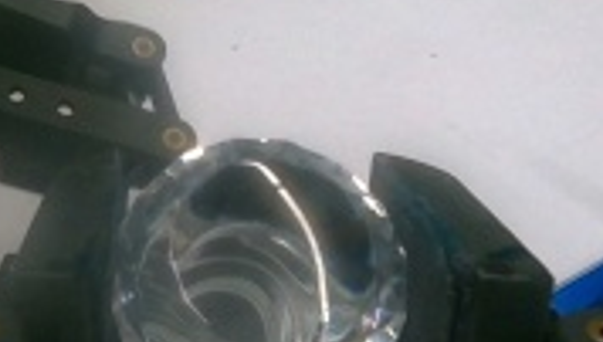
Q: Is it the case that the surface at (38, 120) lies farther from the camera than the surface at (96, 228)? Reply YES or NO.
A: YES
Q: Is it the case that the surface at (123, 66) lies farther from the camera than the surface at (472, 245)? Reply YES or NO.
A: YES
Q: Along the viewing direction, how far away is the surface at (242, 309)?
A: 9.0 cm
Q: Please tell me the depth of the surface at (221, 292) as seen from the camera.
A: 9.0 cm
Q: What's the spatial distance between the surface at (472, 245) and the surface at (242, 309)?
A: 2.8 cm
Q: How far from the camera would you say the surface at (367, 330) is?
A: 8.9 cm
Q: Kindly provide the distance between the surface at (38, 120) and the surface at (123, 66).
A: 2.3 cm
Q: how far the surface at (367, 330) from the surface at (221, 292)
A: 1.8 cm
